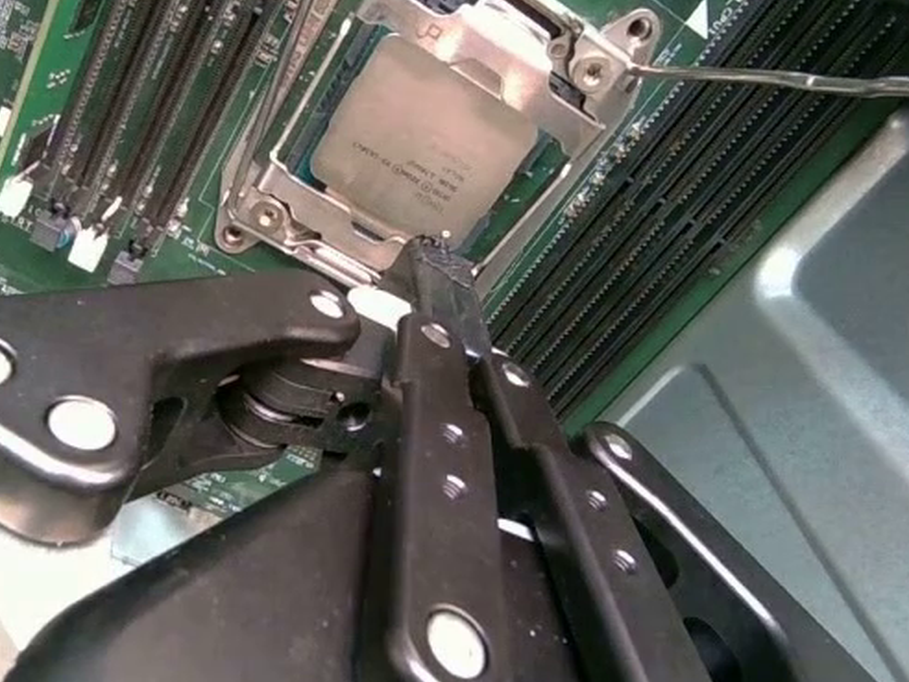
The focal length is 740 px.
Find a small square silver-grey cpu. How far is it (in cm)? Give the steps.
Location: (420, 133)
Opposite edges: (342, 98), (497, 198)
Size in the image = √((497 − 342)² + (198 − 98)²) = 184 px
Physical size ≈ 4.4 cm
Distance = focal length × physical size / size in the image = 740 × 4.4 / 184 = 17.7 cm
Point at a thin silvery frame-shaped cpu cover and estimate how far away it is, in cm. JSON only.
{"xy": [302, 85], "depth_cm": 17.2}
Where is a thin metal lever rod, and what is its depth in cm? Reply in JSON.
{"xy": [780, 76], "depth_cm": 12.1}
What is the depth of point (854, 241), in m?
0.174
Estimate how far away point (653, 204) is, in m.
0.181
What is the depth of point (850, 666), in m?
0.095
